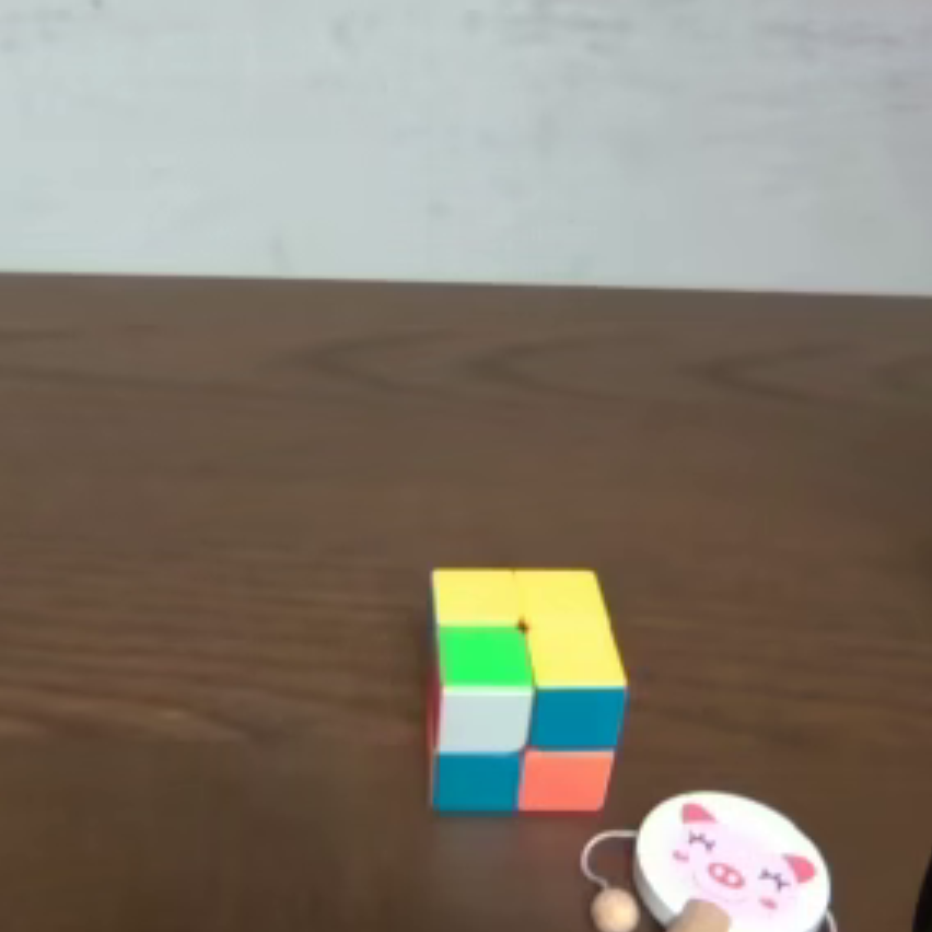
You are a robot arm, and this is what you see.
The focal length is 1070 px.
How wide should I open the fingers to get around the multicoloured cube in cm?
Approximately 5.1 cm
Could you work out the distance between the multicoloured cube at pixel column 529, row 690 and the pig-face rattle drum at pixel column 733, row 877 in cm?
Approximately 7.2 cm
